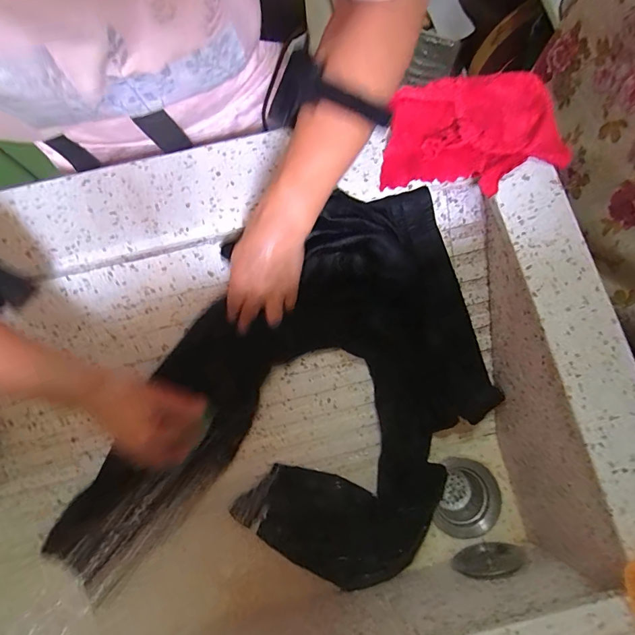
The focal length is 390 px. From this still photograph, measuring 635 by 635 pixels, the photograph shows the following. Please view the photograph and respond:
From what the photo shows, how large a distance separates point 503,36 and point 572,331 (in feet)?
3.20

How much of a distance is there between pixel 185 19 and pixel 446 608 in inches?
23.00

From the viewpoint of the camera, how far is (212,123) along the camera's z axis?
47.6 centimetres

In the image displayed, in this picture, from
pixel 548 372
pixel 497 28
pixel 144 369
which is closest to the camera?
pixel 548 372

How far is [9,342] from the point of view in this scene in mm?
340

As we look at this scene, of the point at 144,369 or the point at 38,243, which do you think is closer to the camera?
the point at 38,243

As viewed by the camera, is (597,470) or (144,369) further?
(144,369)

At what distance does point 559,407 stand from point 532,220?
201 mm

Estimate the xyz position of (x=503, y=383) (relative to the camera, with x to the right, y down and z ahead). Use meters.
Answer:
(0.246, 0.088, 0.517)

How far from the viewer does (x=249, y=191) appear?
44.0 centimetres

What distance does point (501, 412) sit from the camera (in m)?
0.54

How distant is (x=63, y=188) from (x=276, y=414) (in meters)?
0.37

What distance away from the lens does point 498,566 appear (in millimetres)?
484

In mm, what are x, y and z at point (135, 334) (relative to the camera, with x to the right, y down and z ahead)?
(-219, 20, 473)

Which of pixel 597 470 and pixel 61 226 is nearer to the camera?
pixel 597 470

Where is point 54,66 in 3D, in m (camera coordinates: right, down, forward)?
(-0.148, -0.141, 0.220)

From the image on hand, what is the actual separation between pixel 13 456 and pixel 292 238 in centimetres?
45.8

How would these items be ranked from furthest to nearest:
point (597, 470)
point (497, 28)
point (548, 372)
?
point (497, 28)
point (548, 372)
point (597, 470)

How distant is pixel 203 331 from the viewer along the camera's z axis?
1.636 ft

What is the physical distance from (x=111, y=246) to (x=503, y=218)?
1.405ft

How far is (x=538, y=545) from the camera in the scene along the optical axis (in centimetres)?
51.0

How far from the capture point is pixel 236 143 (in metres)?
0.45

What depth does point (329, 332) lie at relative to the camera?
0.49 m
